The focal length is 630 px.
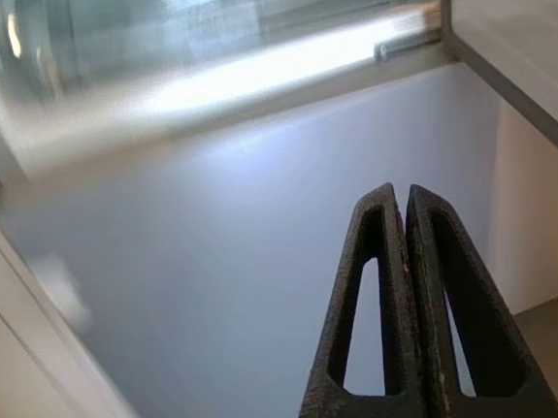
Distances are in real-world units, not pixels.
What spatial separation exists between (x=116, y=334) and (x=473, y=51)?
23.29 inches

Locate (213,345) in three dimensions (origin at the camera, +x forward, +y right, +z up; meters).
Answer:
(0.960, -0.096, -0.207)

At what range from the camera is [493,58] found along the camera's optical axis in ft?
2.13

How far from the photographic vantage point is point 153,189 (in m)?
0.76

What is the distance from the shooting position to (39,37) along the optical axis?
2.342 feet

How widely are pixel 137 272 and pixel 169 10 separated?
324 millimetres

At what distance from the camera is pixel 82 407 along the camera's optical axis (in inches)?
42.53

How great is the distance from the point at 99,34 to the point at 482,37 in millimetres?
426

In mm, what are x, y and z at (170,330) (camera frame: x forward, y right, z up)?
(908, -152, -172)

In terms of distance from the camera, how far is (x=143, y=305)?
863 millimetres

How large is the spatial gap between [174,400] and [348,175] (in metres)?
0.47

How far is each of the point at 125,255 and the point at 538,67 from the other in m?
0.53

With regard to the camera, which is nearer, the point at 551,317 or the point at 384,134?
the point at 384,134

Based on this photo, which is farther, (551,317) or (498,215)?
(551,317)

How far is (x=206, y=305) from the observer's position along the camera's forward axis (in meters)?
0.90

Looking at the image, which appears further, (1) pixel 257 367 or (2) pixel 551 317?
(2) pixel 551 317

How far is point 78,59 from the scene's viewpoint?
0.73 metres

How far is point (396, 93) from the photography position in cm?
76.9

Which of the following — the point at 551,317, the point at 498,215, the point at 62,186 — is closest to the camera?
the point at 62,186

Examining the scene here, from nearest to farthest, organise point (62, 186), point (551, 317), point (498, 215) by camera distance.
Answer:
point (62, 186)
point (498, 215)
point (551, 317)

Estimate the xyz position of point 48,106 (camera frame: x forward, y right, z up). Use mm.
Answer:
(741, -257, 115)

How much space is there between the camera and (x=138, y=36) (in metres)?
0.75

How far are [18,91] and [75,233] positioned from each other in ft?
0.55
